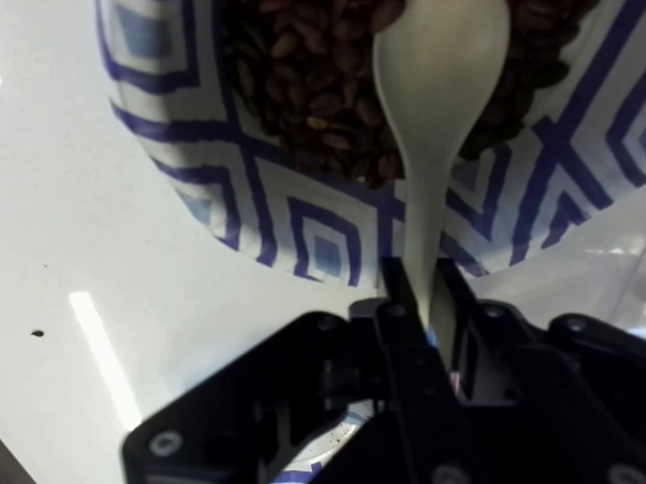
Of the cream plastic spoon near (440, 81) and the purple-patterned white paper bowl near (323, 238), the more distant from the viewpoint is the purple-patterned white paper bowl.
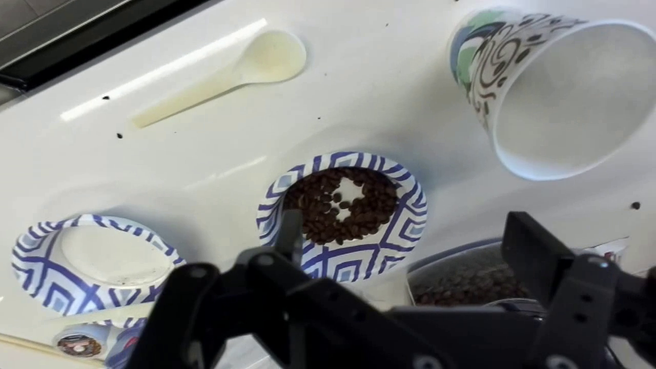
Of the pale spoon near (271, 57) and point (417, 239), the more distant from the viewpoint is point (417, 239).
